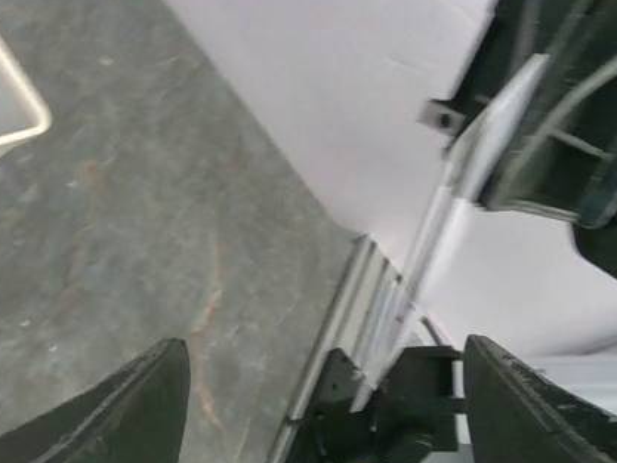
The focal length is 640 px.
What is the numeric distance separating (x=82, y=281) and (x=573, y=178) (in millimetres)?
352

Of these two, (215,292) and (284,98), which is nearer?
(215,292)

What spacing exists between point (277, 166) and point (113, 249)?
0.277 meters

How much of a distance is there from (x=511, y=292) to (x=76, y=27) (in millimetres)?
584

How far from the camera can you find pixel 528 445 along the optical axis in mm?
94

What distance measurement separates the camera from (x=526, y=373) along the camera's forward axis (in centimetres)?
11.2

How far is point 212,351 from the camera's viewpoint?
0.533 metres

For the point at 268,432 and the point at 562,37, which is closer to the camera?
the point at 562,37

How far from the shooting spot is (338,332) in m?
0.687

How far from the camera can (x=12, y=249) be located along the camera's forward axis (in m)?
0.430

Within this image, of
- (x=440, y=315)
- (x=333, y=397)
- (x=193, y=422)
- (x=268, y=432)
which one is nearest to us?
(x=193, y=422)

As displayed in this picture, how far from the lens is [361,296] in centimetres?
75.8

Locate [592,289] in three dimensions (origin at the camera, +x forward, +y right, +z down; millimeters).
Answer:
(782, 355, 72)

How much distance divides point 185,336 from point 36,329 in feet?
0.418

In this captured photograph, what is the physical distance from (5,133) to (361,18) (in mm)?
401

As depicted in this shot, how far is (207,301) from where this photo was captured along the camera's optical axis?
55.4 cm

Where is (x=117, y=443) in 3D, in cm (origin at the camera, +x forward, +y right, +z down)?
(9.6, -2.9, 3.2)

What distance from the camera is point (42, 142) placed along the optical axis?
1.600 feet

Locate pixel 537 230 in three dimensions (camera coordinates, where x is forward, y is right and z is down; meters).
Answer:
(0.760, 0.276, -0.001)

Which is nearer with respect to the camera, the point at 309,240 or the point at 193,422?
the point at 193,422

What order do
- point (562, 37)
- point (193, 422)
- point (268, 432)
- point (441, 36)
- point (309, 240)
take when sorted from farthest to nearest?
point (309, 240) → point (441, 36) → point (268, 432) → point (193, 422) → point (562, 37)

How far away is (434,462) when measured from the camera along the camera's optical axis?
0.730m

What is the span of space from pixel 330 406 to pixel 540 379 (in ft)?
1.638
